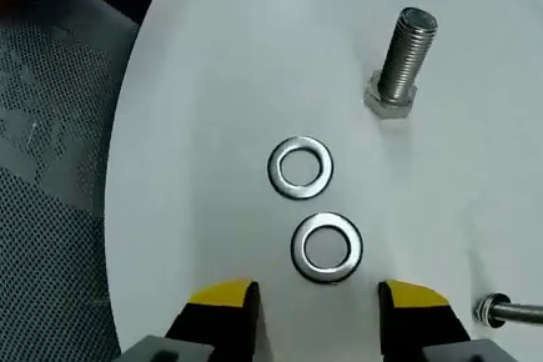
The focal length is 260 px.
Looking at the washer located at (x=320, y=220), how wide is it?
0.036 m

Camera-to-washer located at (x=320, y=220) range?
0.134 m

